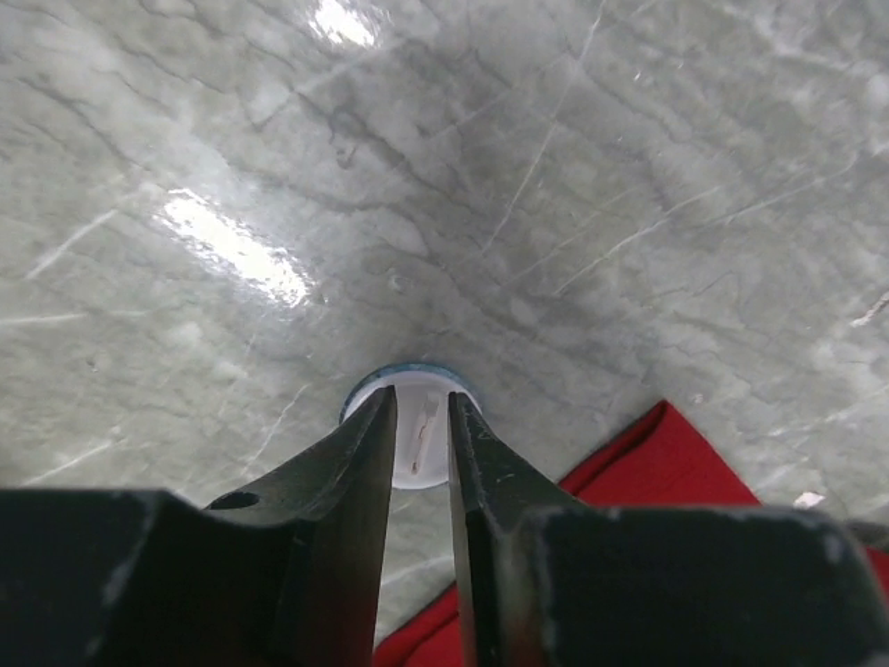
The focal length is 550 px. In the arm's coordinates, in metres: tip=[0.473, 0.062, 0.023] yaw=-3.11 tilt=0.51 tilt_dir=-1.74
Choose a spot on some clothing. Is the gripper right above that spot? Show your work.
Clothing: at (653, 452)
Spot straight below the gripper: (419, 389)
Gap right in the picture ≈ 0.072 m
Gap up in the picture ≈ -0.023 m
Picture right, in the arm's axes = (cos(yaw), sin(yaw)) = (cos(-3.11), sin(-3.11)) = (-1.000, -0.032)
Picture up, in the arm's axes = (-sin(yaw), cos(yaw)) = (0.032, -1.000)
Move = gap right × picture right + gap up × picture up = 0.072 × (-1.000, -0.032) + (-0.023) × (0.032, -1.000) = (-0.073, 0.021) m
Target = tip + move = (0.473, 0.062) + (-0.073, 0.021) = (0.400, 0.083) m
Length of the move = √((-0.073)² + 0.021²) = 0.076 m
Lined up (within 0.02 m)? 0.076 ≥ 0.02, so no
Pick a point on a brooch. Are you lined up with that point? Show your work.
Brooch: at (420, 445)
Spot straight below the gripper: (419, 389)
Gap right in the picture ≈ -0.001 m
Gap up in the picture ≈ -0.019 m
Picture right, in the arm's axes = (cos(yaw), sin(yaw)) = (cos(-3.11), sin(-3.11)) = (-1.000, -0.032)
Picture up, in the arm's axes = (-sin(yaw), cos(yaw)) = (0.032, -1.000)
Move = gap right × picture right + gap up × picture up = -0.001 × (-1.000, -0.032) + (-0.019) × (0.032, -1.000) = (0.000, 0.019) m
Target = tip + move = (0.473, 0.062) + (0.000, 0.019) = (0.473, 0.081) m
Length of the move = √(0.000² + 0.019²) = 0.019 m
Lined up (within 0.02 m)? 0.019 < 0.02, so yes
